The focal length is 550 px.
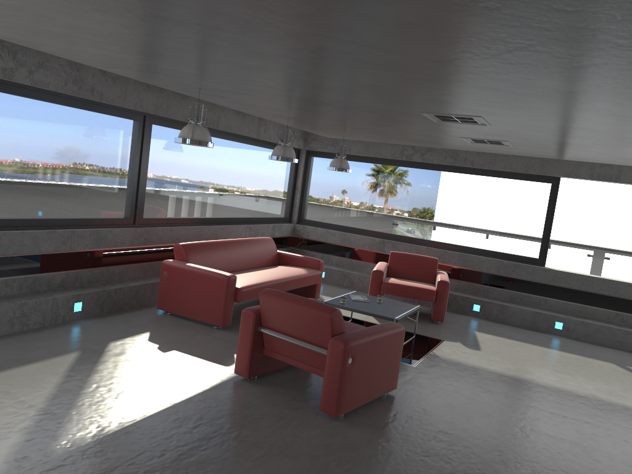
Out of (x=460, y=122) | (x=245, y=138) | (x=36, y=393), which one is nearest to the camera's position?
(x=36, y=393)

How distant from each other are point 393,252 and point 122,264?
434 centimetres

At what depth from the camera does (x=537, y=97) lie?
145 inches

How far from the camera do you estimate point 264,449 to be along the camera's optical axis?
3.81m

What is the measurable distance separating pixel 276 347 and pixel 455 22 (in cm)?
336

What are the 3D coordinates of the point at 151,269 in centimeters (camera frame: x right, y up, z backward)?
(-226, -45, -752)

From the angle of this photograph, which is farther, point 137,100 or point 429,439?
point 137,100

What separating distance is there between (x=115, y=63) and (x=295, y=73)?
66.3 inches

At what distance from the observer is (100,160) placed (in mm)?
6636

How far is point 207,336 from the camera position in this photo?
6145mm

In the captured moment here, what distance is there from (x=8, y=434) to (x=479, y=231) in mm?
7847

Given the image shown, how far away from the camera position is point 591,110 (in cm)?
392

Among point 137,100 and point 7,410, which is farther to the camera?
point 137,100

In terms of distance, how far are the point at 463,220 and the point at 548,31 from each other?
7586 millimetres

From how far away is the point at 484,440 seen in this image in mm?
4416

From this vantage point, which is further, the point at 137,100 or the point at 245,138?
the point at 245,138

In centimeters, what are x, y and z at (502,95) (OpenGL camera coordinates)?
(129, 98, -379)

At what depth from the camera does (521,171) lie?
29.7 feet

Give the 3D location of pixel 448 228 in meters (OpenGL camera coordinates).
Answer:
(2.37, 0.16, -9.81)

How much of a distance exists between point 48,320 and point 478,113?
4778 millimetres

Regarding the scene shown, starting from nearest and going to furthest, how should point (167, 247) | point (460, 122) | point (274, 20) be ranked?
point (274, 20)
point (460, 122)
point (167, 247)

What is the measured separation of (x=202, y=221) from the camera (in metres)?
8.49

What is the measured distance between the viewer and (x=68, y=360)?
16.2 ft
